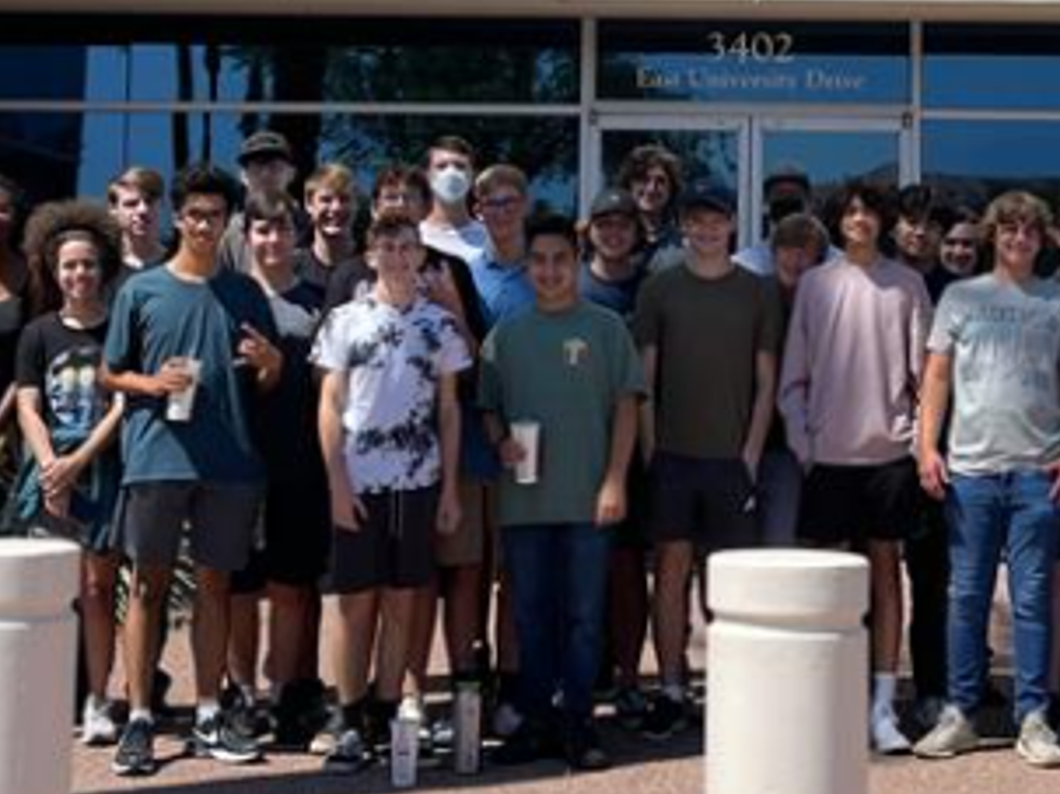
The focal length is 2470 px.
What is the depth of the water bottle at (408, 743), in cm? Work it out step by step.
Edge pixels: (408, 698), (407, 788)
Actual size ≈ 28.6 cm
Size in the image = √((408 − 407)² + (788 − 698)²) = 90 px
Depth = focal length × actual size ÷ size in the image = 2470 × 28.6 ÷ 90 = 784.9 cm
